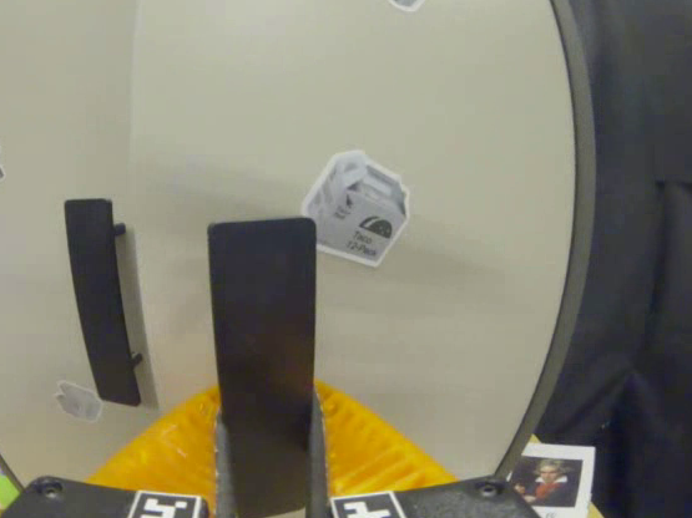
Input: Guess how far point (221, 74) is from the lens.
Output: 0.135 m
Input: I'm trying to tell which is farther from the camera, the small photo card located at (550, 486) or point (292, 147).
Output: the small photo card located at (550, 486)
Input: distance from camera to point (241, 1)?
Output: 0.128 m
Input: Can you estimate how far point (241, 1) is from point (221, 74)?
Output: 0.039 m
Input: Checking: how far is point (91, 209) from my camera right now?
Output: 0.142 m
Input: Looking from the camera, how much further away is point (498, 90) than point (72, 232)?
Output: 0.026 m
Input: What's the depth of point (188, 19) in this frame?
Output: 0.125 m
